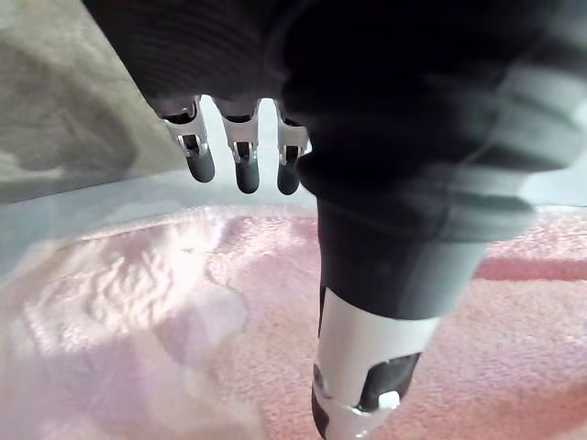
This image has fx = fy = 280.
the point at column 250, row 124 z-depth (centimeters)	14.4
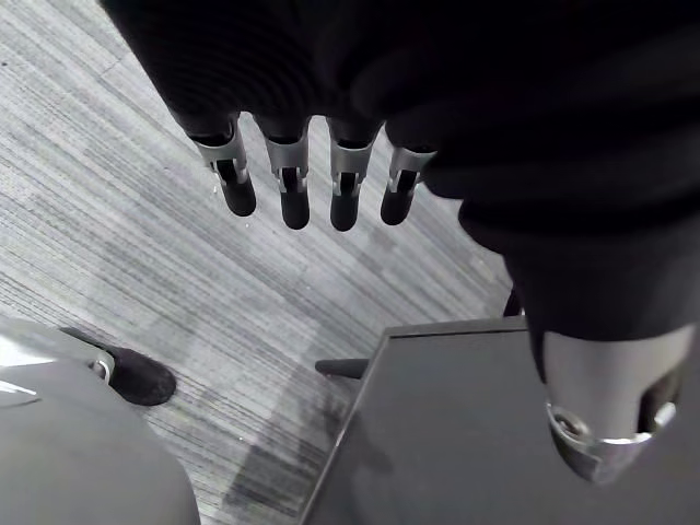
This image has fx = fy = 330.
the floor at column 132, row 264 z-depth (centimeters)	49.9
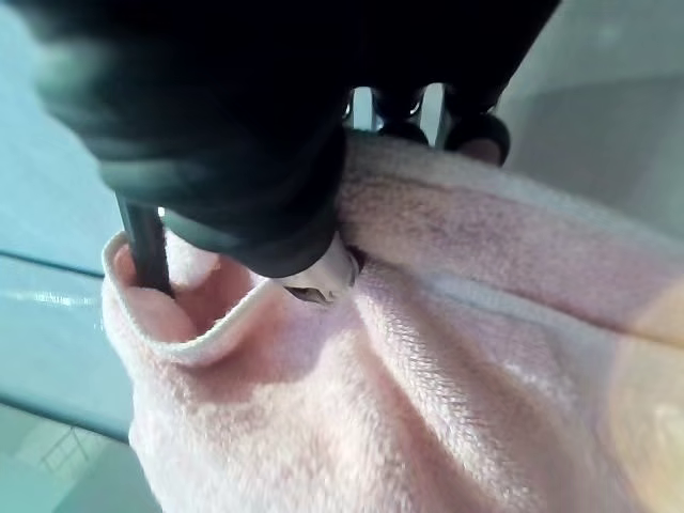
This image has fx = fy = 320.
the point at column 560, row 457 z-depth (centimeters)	10.8
